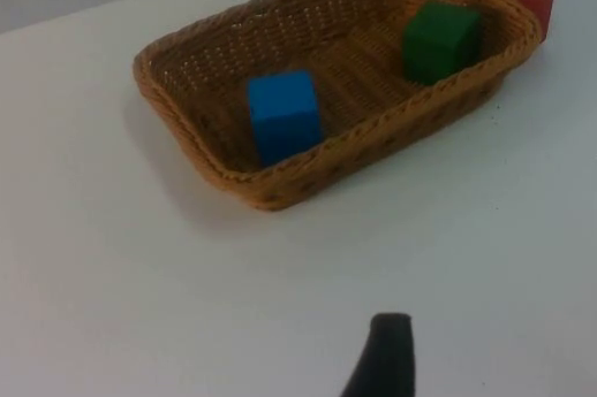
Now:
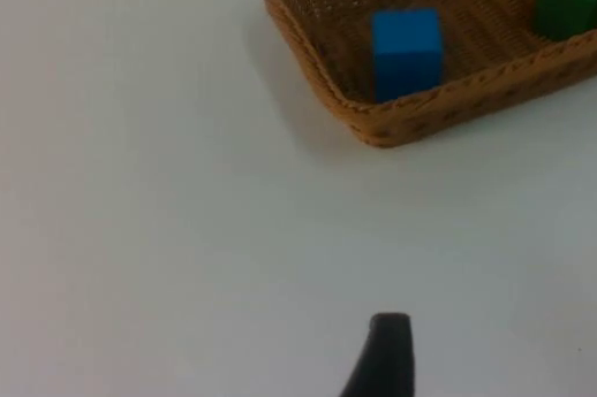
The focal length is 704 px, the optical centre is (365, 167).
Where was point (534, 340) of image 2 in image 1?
[439, 381]
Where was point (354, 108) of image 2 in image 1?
[236, 179]
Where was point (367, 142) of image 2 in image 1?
[257, 207]
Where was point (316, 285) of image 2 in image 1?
[219, 363]
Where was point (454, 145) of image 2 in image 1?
[344, 198]
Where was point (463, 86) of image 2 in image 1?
[341, 142]
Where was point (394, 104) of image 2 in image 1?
[275, 168]
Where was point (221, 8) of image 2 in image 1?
[97, 92]
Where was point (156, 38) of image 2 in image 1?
[30, 131]
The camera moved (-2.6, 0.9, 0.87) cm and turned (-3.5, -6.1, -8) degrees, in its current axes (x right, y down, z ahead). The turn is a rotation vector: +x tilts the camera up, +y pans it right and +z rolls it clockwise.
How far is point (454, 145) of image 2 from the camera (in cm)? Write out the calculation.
In image 1: (344, 198)
Lens distortion: small
With the camera's turn undone = (344, 198) rotated by (3.5, 6.1, 8) degrees = (418, 157)
Parallax in x = 418 - 454 = -36 px
Pixels from centre = 418 - 365 = 53 px
Depth = (focal length * move right - pixels from centre * move ahead) / parallax = (704 * (-2.6) - 53 * 0.87) / (-36) = (-1830.4 - 46.11) / (-36) = -1876.51 / (-36) = 52.1 cm
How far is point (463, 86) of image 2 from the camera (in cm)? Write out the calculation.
In image 1: (341, 142)
Lens distortion: small
With the camera's turn undone = (341, 142) rotated by (3.5, 6.1, 8) degrees = (423, 101)
Parallax in x = 423 - 463 = -40 px
Pixels from centre = 423 - 365 = 58 px
Depth = (focal length * move right - pixels from centre * move ahead) / parallax = (704 * (-2.6) - 58 * 0.87) / (-40) = (-1830.4 - 50.46) / (-40) = -1880.86 / (-40) = 47.0 cm
